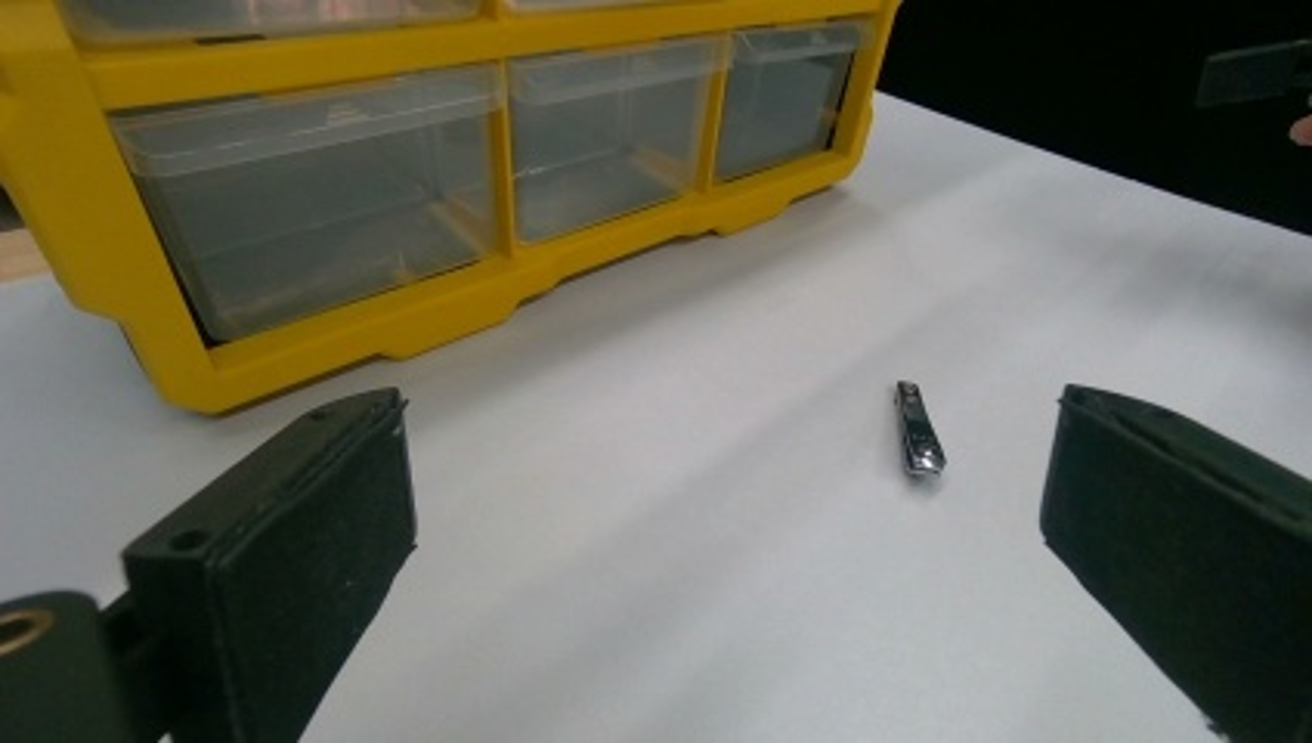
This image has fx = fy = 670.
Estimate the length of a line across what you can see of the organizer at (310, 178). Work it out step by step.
Physical size: about 33.4 cm
Edge pixels: (20, 205), (787, 205)
Size in pixels = 787 - 20 = 767 px
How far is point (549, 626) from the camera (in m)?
0.193
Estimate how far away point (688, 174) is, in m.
0.351
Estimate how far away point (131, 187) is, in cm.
18.0
